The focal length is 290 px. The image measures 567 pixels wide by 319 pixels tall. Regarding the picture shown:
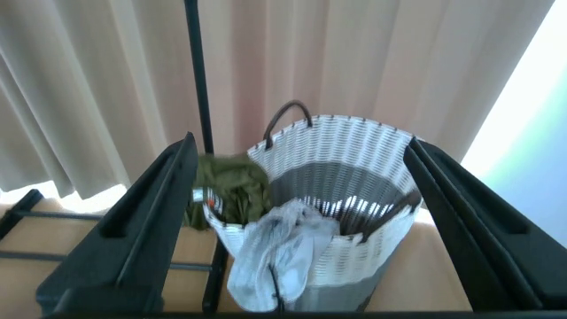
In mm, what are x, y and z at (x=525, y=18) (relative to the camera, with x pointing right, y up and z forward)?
(551, 322, 644)

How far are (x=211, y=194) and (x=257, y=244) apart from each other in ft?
0.409

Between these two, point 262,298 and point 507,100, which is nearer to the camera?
point 262,298

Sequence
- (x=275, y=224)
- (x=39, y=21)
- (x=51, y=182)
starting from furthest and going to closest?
(x=51, y=182), (x=39, y=21), (x=275, y=224)

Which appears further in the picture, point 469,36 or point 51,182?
point 51,182

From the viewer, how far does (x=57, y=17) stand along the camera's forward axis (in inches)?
26.29

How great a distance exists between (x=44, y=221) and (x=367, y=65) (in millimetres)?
1119

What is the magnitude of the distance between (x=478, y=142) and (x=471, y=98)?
0.476 ft

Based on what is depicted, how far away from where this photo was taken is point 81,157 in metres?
0.900

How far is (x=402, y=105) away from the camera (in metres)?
0.880

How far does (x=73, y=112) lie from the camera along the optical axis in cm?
81.9

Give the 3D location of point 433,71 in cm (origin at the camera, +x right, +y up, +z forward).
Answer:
(41.6, 24.5, 78.4)

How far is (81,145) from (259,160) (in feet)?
2.058

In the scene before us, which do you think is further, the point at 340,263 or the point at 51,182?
the point at 51,182

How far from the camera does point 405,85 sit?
847 mm

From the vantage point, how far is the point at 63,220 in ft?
3.065

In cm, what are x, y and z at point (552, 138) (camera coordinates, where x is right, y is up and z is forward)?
(66.2, 5.5, 69.8)

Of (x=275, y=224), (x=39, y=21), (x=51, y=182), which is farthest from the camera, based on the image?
(x=51, y=182)

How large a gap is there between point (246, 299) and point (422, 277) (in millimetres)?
656

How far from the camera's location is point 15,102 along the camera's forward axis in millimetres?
780

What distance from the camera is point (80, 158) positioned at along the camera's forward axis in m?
0.901

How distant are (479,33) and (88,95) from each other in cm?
102.7

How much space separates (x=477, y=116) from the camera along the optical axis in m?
0.807
